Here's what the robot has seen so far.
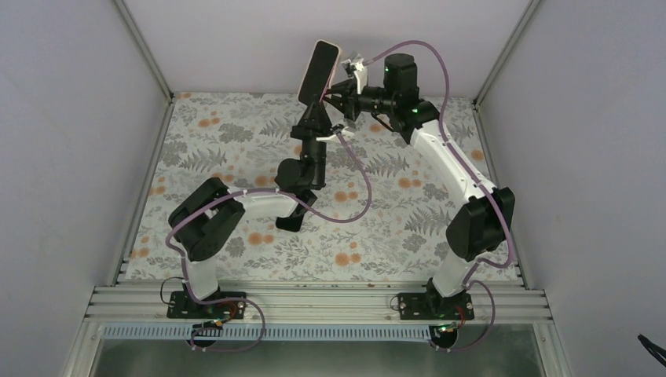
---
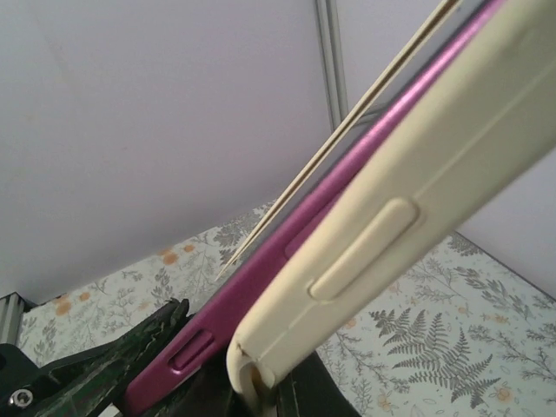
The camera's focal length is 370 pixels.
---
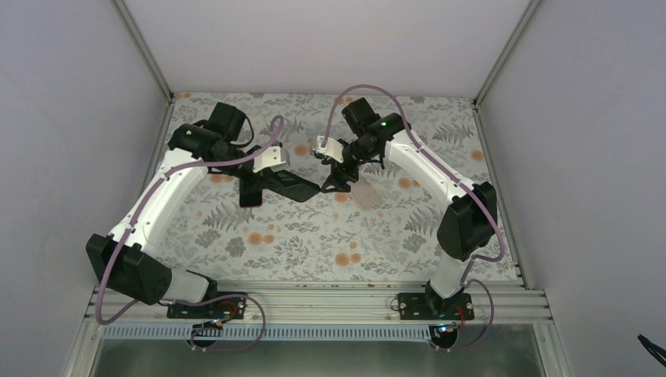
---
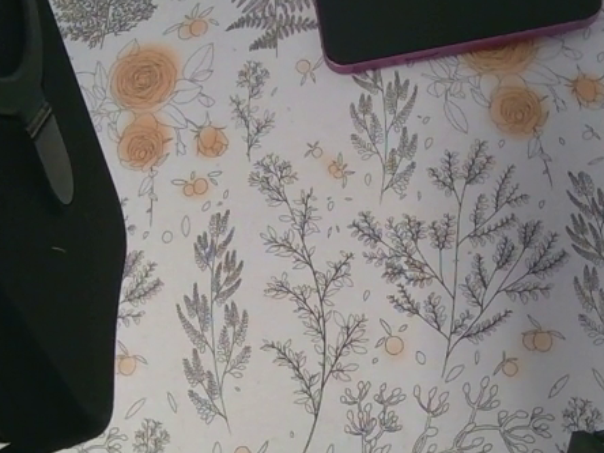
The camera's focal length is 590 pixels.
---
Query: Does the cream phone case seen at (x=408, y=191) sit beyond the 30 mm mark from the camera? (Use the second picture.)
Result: Yes
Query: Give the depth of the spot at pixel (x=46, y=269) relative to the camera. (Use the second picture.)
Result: The camera is 693 mm from the spot at pixel (x=46, y=269).
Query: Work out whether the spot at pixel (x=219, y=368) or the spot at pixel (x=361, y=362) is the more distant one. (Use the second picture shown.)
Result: I'd go with the spot at pixel (x=361, y=362).
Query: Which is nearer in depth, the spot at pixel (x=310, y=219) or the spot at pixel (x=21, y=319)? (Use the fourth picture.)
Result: Pretty sure it's the spot at pixel (x=21, y=319).
